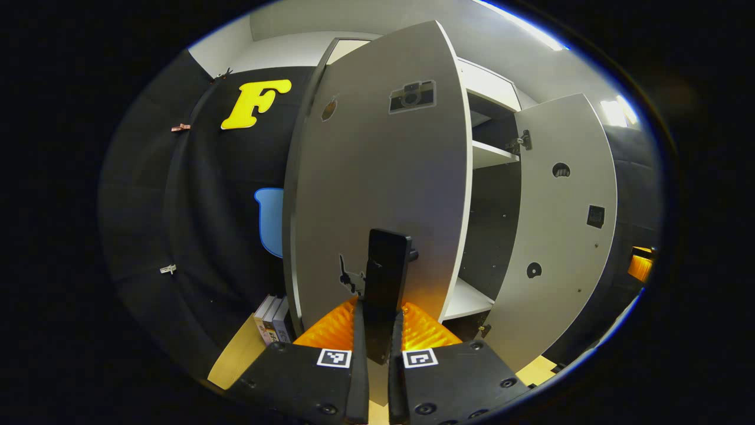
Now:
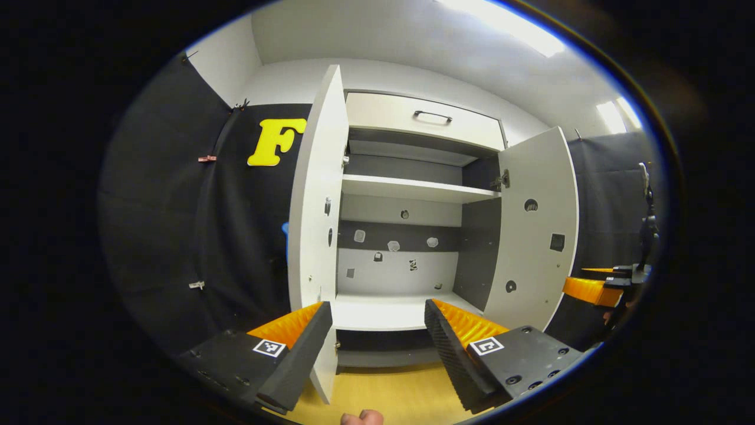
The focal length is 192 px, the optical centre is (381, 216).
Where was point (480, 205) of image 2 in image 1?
[491, 172]
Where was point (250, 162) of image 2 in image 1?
[224, 125]
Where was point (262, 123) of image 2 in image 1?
[242, 87]
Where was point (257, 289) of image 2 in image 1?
[230, 271]
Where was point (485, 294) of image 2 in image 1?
[497, 280]
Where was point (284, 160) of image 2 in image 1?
[261, 120]
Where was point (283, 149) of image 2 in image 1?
[261, 109]
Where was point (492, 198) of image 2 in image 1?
[508, 163]
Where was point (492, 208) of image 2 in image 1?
[507, 175]
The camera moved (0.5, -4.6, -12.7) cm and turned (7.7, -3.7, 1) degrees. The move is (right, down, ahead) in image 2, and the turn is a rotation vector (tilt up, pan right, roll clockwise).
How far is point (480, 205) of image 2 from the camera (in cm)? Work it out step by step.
In image 1: (491, 172)
Lens distortion: too large to triangulate
Depth ~ 59.1 cm
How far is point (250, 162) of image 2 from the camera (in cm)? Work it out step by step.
In image 1: (224, 125)
Lens distortion: too large to triangulate
Depth ~ 69.0 cm
